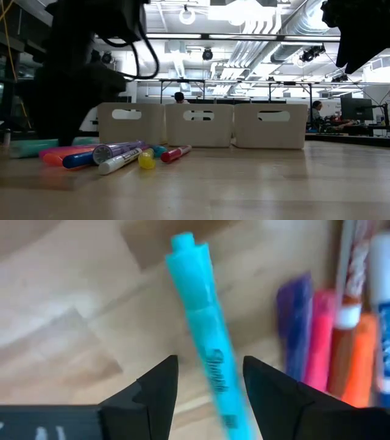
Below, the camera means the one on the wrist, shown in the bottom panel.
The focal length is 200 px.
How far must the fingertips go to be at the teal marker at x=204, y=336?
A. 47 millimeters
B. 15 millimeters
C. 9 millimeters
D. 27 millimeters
D.
